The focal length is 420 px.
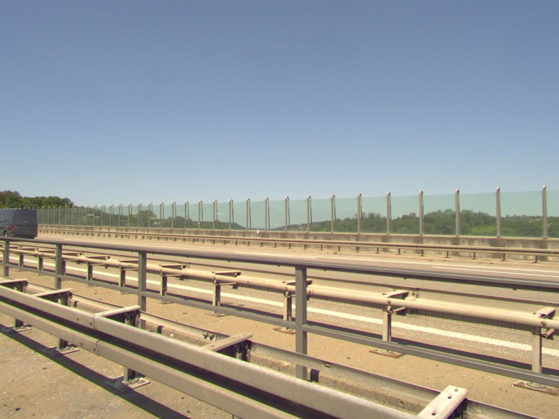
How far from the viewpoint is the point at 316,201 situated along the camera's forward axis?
28.6 meters

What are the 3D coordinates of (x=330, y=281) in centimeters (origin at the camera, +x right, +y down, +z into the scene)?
(138, 189, 1131)

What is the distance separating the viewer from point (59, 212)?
55934mm

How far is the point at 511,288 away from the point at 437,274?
3318 mm

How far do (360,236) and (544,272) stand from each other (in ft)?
38.2

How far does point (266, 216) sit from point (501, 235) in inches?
623

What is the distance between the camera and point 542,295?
9280 mm

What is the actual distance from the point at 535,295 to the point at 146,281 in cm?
910

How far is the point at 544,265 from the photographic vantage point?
1826 centimetres

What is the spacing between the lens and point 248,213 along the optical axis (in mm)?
32649

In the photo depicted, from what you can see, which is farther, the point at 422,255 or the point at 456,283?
the point at 422,255

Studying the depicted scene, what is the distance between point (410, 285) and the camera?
10.9m

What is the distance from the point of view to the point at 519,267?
58.5 ft

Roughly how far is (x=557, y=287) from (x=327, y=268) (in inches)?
273

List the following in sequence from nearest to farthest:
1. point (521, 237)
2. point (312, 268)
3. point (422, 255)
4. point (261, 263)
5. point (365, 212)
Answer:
point (312, 268)
point (261, 263)
point (521, 237)
point (422, 255)
point (365, 212)

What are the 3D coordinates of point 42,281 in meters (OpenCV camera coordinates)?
(-5.28, 1.56, 9.23)

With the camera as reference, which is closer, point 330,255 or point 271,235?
point 330,255

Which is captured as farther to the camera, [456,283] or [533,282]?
[533,282]

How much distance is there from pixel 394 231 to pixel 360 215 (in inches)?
94.9

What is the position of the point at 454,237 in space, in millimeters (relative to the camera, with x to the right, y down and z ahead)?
(9358, 1471, 22423)

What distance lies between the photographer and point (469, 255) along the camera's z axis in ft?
71.8

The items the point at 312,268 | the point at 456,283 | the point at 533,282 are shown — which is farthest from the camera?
the point at 312,268

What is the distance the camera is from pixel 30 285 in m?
8.45
